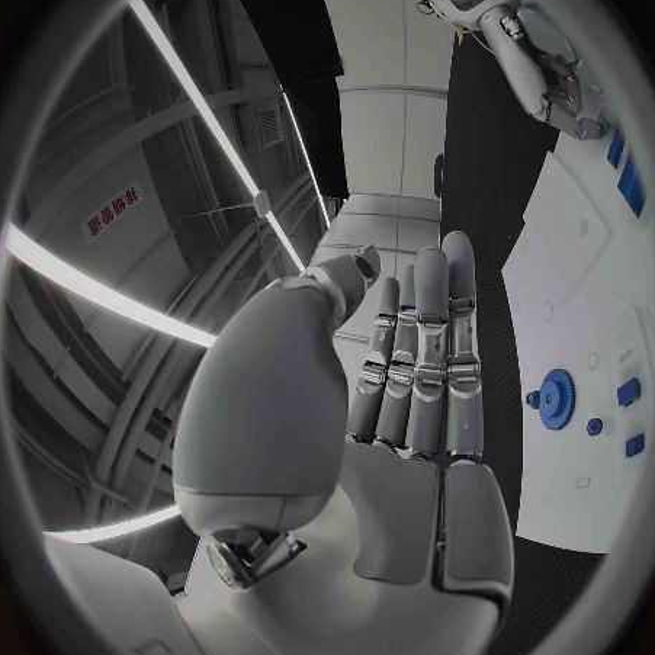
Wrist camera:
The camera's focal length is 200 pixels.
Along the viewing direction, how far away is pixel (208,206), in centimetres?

That's 222.3 cm.

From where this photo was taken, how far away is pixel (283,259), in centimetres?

Maybe 392.8 cm.

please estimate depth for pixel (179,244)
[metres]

It's roughly 2.008 m from the lens.

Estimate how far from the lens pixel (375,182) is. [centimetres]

It's about 150.9 cm away.

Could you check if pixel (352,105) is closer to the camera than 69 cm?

No.

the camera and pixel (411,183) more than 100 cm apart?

Yes.

